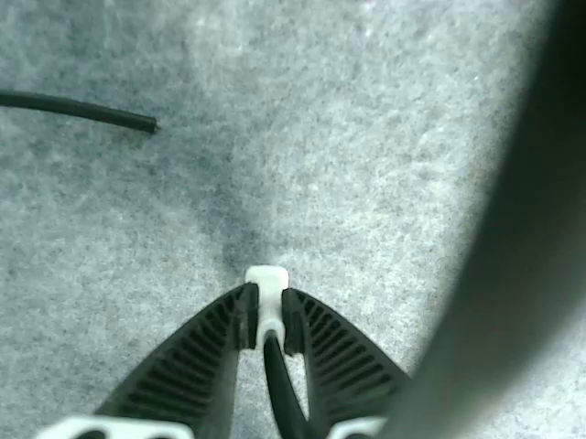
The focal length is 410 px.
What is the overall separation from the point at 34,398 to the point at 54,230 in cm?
7.2

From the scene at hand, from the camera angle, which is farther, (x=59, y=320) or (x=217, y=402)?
(x=59, y=320)

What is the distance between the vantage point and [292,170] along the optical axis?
0.153 metres

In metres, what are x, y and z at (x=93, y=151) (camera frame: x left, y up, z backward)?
(0.076, 0.025, -0.151)

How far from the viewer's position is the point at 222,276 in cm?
16.1

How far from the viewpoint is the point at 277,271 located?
0.151m

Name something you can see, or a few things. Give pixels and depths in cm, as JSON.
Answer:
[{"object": "small white two-prong plug", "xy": [265, 282], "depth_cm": 14.0}]

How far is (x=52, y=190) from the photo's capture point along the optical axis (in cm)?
15.4

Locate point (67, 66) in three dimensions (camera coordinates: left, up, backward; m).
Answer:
(0.083, 0.054, -0.145)

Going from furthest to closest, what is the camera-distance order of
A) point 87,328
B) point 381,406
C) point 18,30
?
1. point 87,328
2. point 18,30
3. point 381,406

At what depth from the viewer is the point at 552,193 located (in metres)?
0.154

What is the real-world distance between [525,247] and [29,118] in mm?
187

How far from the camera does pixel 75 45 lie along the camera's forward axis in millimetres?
144

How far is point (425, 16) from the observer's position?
0.473ft

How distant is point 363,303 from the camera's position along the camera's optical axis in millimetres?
164

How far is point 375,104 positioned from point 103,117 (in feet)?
0.320

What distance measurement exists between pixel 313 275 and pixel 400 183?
0.159 feet

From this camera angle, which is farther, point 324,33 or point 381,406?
point 324,33
